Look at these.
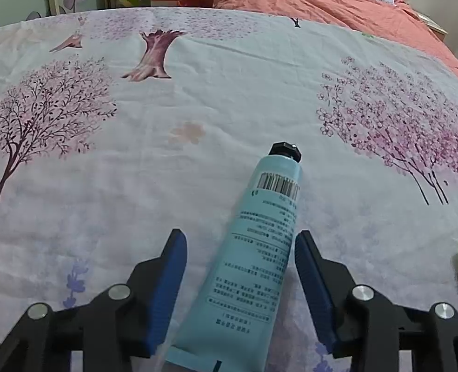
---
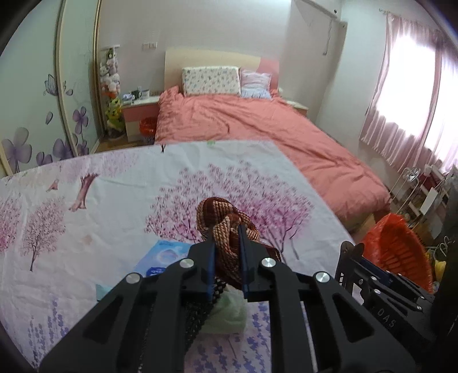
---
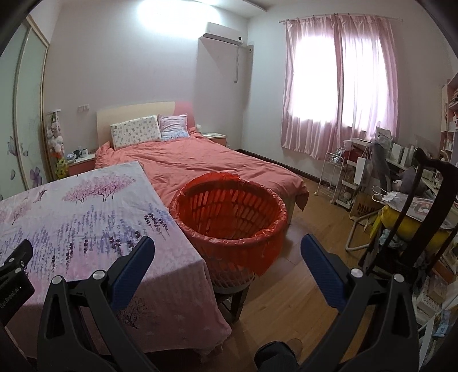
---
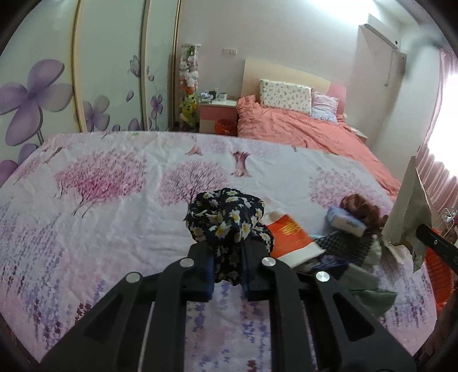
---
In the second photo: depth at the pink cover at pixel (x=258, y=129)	46.3 inches
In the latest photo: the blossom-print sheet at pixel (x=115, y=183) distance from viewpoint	10.6 inches
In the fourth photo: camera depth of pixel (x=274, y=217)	8.4 inches
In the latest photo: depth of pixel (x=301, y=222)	9.9 inches
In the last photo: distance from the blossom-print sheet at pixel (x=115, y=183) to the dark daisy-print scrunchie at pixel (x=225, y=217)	10.4 inches
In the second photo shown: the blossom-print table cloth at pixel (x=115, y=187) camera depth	10.0 inches
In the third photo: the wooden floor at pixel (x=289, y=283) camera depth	35.9 inches
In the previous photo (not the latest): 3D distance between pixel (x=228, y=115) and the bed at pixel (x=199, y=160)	73.6 inches
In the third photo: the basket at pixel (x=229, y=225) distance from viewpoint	22.3 inches
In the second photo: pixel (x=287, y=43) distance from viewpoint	68.3 inches
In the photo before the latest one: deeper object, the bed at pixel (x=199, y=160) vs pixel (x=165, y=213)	The bed at pixel (x=199, y=160)
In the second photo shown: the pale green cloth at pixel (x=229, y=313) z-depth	4.9 inches
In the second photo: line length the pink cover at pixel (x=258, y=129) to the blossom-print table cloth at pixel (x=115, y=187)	42.6 inches
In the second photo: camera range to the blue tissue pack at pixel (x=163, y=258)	5.8 inches
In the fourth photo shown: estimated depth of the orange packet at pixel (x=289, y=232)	7.5 inches
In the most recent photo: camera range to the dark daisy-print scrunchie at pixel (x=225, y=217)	4.0 inches
